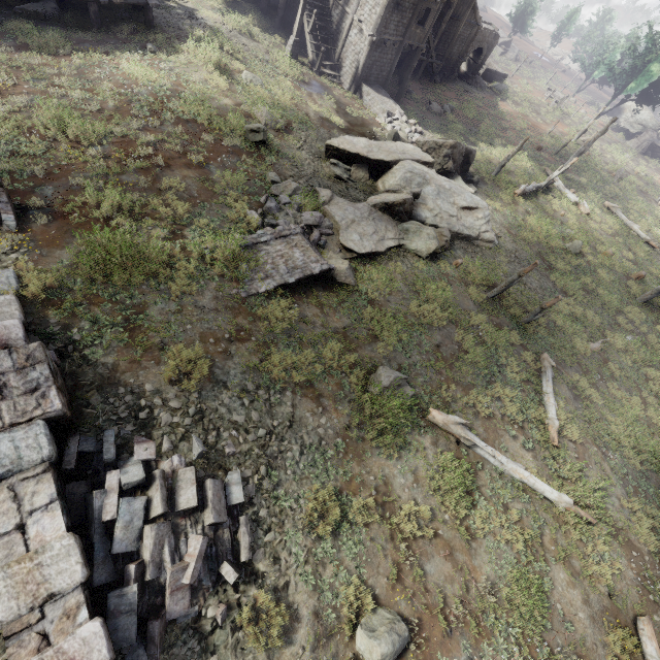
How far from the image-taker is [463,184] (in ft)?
66.5

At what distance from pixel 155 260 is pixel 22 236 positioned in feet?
9.66

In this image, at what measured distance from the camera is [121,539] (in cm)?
490

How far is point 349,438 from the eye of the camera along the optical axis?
829cm

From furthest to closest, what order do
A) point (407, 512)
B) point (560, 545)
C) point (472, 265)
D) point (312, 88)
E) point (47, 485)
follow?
point (312, 88), point (472, 265), point (560, 545), point (407, 512), point (47, 485)

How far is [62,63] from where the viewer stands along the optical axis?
13.2 m

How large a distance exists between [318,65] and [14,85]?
17.9m

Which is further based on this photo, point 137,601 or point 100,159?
point 100,159

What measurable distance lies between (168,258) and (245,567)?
732cm

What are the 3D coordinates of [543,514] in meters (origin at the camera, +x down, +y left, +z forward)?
(4.77, -5.55, 8.55)

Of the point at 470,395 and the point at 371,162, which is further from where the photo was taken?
the point at 371,162

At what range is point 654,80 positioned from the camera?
153ft

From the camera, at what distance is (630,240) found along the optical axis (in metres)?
25.4

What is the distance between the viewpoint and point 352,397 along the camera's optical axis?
9039 millimetres

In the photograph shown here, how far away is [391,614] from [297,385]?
5.01 m

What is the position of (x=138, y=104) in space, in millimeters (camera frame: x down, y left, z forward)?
(-8466, 7187, 12398)

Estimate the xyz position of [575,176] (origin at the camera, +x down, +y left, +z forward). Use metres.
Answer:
(-14.68, -23.58, 31.64)

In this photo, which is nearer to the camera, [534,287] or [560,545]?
[560,545]

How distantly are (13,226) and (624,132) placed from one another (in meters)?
73.5

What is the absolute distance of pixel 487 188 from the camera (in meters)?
22.8

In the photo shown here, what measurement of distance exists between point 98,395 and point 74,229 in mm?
4748

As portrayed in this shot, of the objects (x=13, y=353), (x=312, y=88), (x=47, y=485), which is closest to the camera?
(x=47, y=485)

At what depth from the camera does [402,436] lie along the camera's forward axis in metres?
8.61
